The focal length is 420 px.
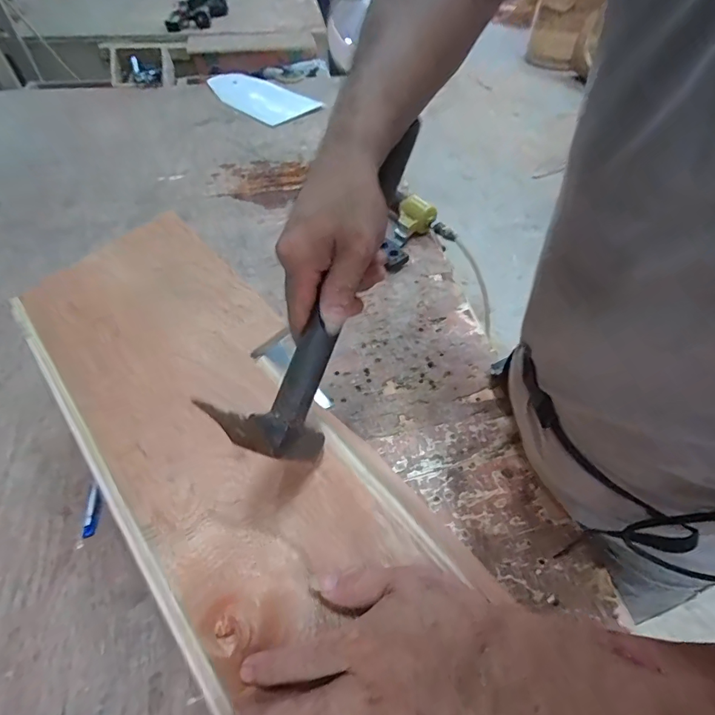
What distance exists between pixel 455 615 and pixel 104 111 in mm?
1407

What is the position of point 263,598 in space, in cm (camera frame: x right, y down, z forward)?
(-6.7, 17.4, 31.2)

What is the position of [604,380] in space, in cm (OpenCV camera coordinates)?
(16.0, 1.5, 26.7)

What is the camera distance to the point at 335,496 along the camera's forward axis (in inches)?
13.67

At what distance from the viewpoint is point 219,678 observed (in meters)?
0.289

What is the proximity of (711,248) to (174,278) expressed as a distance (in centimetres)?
48.8

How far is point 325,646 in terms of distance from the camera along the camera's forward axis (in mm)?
269

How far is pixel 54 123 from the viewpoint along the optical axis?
1083mm

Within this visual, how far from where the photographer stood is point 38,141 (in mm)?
1020

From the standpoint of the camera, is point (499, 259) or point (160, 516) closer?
point (160, 516)

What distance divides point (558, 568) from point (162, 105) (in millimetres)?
1446

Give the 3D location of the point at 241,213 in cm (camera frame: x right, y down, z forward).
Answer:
(-24.0, -30.0, 89.3)

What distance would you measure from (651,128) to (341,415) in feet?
1.548

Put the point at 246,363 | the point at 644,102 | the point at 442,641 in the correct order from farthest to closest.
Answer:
the point at 246,363
the point at 442,641
the point at 644,102

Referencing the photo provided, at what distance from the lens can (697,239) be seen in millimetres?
184

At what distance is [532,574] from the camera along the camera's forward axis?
1.524 ft

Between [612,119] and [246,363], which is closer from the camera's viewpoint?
[612,119]

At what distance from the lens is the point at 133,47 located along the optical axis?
4.564ft

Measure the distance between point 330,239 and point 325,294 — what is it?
0.130 ft

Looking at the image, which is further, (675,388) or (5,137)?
(5,137)

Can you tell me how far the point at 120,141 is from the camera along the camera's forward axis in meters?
1.057

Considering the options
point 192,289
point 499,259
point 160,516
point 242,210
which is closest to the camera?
point 160,516

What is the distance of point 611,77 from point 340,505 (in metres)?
0.327
